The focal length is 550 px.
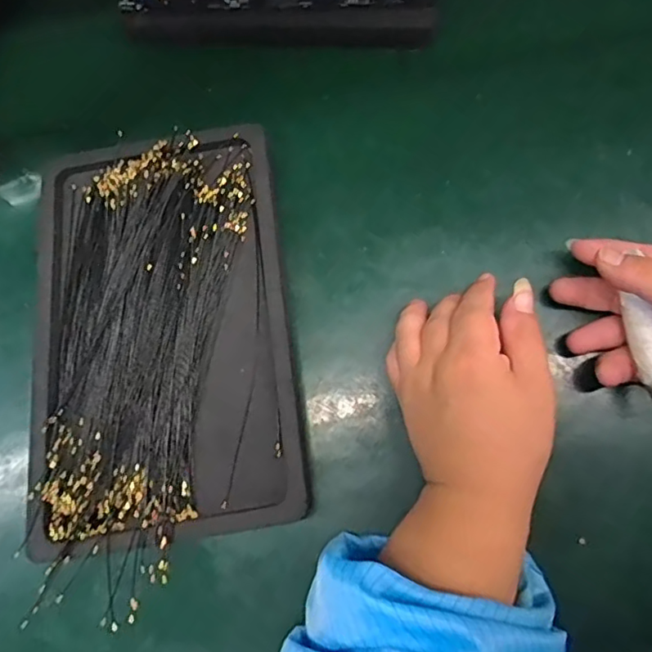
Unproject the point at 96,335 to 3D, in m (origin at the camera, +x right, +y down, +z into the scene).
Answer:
(-0.141, 0.003, 0.350)

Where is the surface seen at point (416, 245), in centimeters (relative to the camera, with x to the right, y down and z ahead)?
(6.0, -5.5, 35.4)

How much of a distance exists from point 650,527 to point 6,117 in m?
0.501

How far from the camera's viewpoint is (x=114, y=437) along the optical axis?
0.337m

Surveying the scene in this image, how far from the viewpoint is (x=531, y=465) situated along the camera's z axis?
27.1cm

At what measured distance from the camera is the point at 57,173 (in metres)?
0.369

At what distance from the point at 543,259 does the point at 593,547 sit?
16.4 cm

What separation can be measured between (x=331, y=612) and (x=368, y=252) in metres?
0.196

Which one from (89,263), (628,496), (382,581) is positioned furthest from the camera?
(89,263)

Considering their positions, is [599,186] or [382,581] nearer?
[382,581]

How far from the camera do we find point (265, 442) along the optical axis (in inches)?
13.17

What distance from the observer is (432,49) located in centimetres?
37.2

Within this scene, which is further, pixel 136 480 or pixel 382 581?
pixel 136 480

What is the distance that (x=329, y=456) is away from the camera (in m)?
0.342

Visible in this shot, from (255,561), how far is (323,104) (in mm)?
299

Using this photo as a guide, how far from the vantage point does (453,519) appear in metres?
0.269

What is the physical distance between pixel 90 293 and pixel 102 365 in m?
0.048

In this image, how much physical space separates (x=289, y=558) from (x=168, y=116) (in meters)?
0.310

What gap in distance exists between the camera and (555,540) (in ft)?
1.050

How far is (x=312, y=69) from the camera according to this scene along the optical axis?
0.387 m

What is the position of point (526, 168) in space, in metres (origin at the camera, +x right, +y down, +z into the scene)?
(0.135, -0.107, 0.350)

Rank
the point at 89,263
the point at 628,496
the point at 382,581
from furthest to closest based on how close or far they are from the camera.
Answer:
1. the point at 89,263
2. the point at 628,496
3. the point at 382,581

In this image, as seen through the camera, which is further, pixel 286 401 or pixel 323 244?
pixel 323 244
